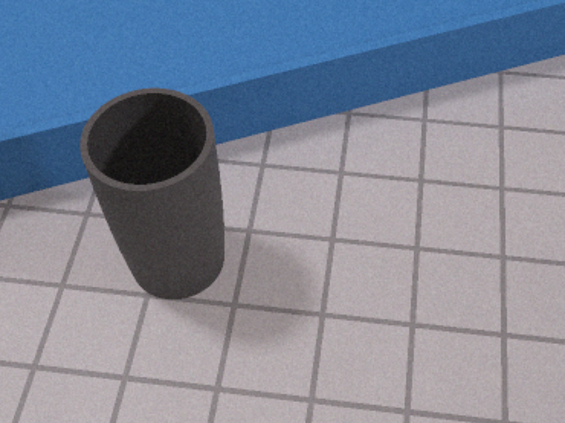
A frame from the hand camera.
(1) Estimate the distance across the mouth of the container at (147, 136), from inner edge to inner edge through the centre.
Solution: 28 mm
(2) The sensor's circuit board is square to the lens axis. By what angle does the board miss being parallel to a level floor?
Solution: 35 deg
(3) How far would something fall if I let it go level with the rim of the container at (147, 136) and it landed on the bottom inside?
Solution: 51 mm
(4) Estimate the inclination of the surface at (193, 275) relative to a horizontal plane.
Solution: 86 deg
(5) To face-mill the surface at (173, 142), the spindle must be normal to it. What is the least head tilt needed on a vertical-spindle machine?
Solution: 89 deg
